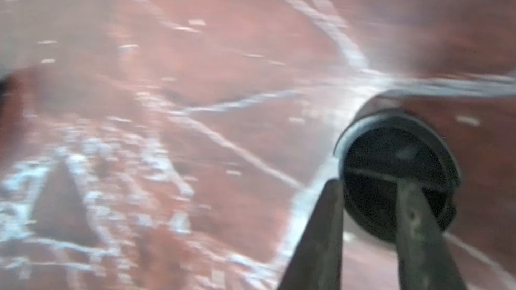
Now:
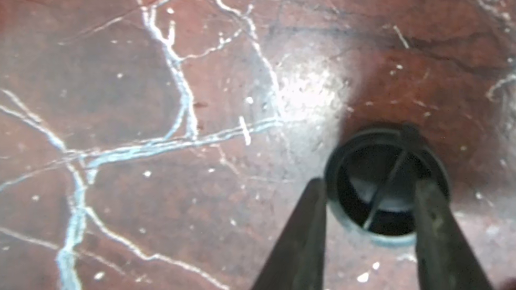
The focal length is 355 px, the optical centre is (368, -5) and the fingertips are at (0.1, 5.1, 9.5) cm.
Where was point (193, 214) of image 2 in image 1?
[515, 186]
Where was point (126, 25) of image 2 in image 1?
out of view
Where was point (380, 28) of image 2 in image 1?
out of view
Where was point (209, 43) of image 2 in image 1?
out of view
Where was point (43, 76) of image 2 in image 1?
out of view
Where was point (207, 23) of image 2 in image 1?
out of view
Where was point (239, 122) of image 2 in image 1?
out of view
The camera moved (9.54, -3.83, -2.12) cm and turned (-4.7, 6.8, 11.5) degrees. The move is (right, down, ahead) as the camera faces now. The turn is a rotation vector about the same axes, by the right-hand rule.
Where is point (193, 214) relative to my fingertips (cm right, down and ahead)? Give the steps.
In image 1: (515, 186)
Lens distortion: small
With the camera's turn undone = (515, 186) rotated by (4.7, -6.8, -11.5) degrees = (493, 117)
Shift in x = 493 - 193 = 300 px
Pixels from centre = 493 - 368 = 125 px
Depth = (focal length * move right - pixels from centre * move ahead) / shift = (355 * 9.54 - 125 * (-2.12)) / 300 = (3386.7 - (-265)) / 300 = 3651.7 / 300 = 12.2 cm
Right of the camera: about -6.0 cm
Down from the camera: about 7.0 cm
From the fingertips = (right, down, depth) - fingertips = (-6.0, 7.0, 12.2) - (0.1, 5.1, 9.5) = (-6.1, 1.9, 2.7) cm
Between the fingers? no
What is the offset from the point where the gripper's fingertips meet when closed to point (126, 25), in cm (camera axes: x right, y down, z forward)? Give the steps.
In image 1: out of view, so can't triangulate
Depth: about 10.9 cm
Right of the camera = (x - centre x) * depth / focal length = (126 - 368) * 10.9 / 355 = -7.4 cm
Down from the camera = (y - centre y) * depth / focal length = (25 - (-5)) * 10.9 / 355 = 0.9 cm
From the fingertips = (right, down, depth) - fingertips = (-7.4, 0.9, 10.9) - (0.1, 5.1, 9.5) = (-7.5, -4.2, 1.4) cm
Between the fingers? no
